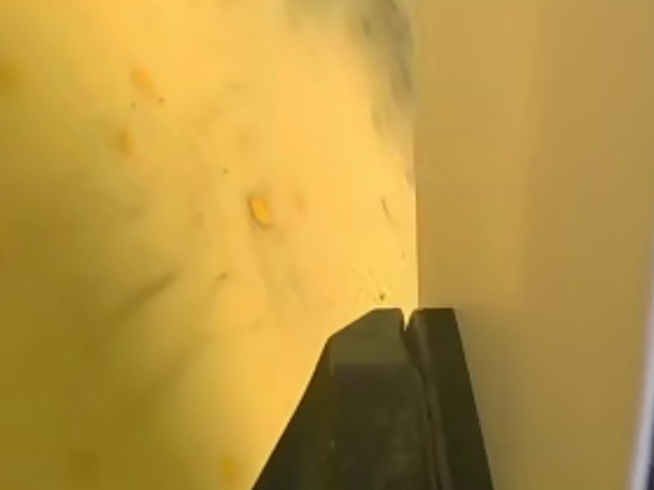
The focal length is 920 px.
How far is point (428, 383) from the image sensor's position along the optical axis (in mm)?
72

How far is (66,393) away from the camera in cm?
11.1

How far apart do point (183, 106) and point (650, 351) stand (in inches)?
4.76

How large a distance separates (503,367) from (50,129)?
81 millimetres

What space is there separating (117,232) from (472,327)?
0.243 ft

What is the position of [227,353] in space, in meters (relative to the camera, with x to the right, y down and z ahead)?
(-0.016, 0.017, 0.148)

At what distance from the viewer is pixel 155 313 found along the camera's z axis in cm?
13.2

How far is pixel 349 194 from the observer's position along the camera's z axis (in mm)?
217

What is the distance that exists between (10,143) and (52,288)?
19mm

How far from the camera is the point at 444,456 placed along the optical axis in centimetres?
6.6

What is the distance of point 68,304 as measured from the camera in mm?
116

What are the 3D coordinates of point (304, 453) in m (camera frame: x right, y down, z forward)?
(-0.002, 0.016, 0.070)

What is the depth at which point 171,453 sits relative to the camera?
0.13m

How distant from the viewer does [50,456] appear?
10.5cm

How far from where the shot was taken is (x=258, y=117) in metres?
0.18

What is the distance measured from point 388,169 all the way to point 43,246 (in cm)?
14.4

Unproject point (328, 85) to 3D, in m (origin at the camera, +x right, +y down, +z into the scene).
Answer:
(0.000, -0.039, 0.225)
